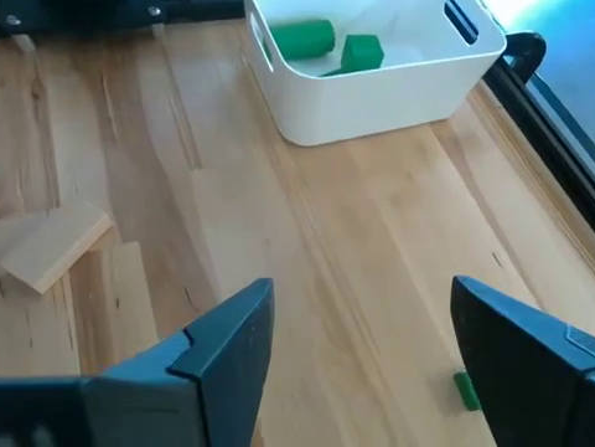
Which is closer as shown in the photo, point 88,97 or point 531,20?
point 88,97

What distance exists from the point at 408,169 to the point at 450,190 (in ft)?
0.13

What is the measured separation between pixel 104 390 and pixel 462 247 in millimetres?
313

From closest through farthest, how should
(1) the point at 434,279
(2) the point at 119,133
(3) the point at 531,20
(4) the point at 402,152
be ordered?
(1) the point at 434,279 < (2) the point at 119,133 < (4) the point at 402,152 < (3) the point at 531,20

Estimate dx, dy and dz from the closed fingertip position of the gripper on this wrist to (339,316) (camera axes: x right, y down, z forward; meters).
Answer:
(0.010, 0.045, 0.168)

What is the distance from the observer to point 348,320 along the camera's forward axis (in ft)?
0.90

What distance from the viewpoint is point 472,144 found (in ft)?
1.21

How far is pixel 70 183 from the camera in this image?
0.989ft

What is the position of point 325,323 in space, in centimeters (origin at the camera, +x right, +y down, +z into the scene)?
(2.0, 6.8, 27.3)

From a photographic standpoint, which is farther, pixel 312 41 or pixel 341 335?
pixel 312 41

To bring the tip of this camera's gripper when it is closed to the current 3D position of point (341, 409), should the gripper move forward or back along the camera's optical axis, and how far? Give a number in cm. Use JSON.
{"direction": "forward", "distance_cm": 14.0}

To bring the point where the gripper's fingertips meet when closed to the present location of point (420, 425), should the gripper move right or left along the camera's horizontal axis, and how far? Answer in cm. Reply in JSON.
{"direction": "right", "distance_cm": 5.9}

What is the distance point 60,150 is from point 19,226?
0.214 feet

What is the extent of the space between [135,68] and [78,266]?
0.612 feet

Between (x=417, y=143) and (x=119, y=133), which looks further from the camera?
(x=417, y=143)

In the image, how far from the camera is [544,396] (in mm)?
64

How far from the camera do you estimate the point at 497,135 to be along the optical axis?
378mm

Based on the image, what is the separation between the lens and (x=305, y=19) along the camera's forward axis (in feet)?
1.24

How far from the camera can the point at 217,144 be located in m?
0.34

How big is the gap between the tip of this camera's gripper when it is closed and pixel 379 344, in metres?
0.18

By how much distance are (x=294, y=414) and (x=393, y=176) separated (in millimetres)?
201

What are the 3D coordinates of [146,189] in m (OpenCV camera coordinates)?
(-0.111, -0.025, 0.307)

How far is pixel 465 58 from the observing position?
302 millimetres

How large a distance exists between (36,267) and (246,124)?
18.5 cm

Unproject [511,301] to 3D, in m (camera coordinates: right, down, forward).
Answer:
(0.047, 0.017, 0.085)

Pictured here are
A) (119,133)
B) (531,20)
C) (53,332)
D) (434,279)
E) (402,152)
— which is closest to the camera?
(53,332)

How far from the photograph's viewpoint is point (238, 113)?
0.35 m
